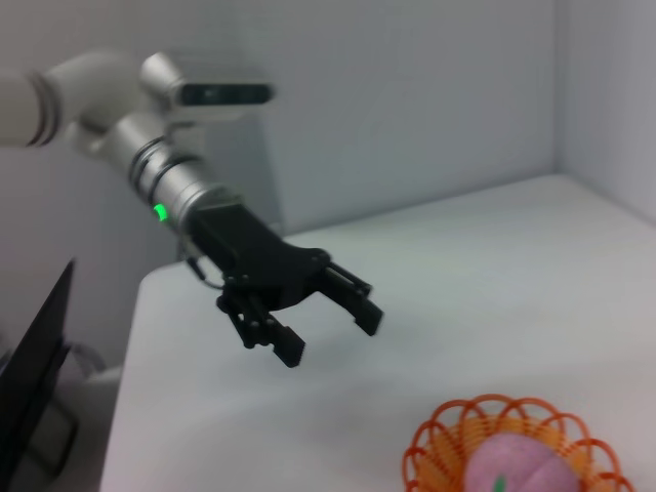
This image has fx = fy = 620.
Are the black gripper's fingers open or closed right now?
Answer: Open
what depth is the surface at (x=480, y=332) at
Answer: ~0.589 meters
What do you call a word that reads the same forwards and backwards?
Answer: A palindrome
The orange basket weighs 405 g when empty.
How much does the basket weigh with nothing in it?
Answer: 405 g
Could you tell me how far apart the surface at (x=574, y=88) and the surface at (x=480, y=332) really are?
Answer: ~0.417 meters
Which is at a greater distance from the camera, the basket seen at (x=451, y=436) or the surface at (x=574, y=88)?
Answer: The surface at (x=574, y=88)
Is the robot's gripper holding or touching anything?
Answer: No, the gripper is empty and isn't touching anything.
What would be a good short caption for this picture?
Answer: Robot arm above a white table with a fruit basket
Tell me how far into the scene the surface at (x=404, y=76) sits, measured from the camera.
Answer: ~0.824 meters
